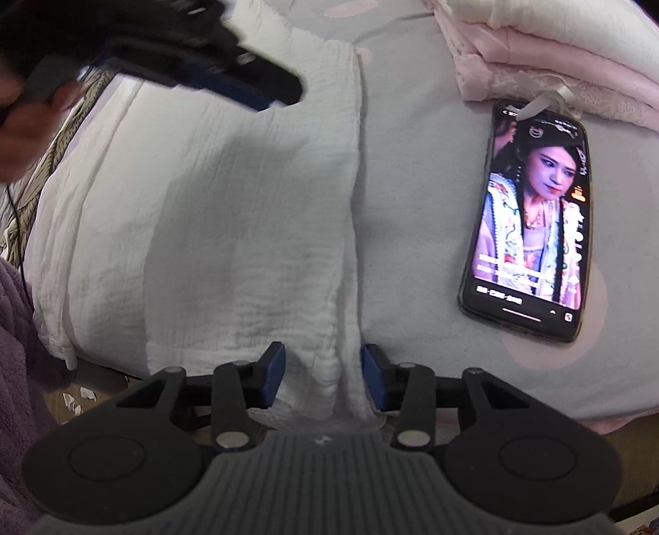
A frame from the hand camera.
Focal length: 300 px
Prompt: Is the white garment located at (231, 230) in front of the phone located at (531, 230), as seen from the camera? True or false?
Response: False.

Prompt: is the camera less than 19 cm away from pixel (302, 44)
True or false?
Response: False.

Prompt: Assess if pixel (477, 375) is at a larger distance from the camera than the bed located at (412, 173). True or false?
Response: False.

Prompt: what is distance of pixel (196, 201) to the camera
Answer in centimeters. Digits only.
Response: 22.7

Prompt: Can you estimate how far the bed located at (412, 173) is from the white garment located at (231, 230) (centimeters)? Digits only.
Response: 13.0

